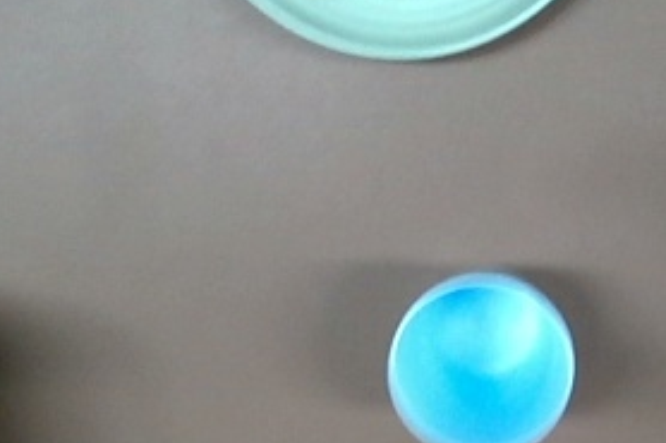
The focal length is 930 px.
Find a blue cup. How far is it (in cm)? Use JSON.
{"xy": [480, 360], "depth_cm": 46.5}
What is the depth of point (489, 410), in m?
0.45
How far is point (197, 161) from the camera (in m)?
0.45
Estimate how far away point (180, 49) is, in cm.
43.8
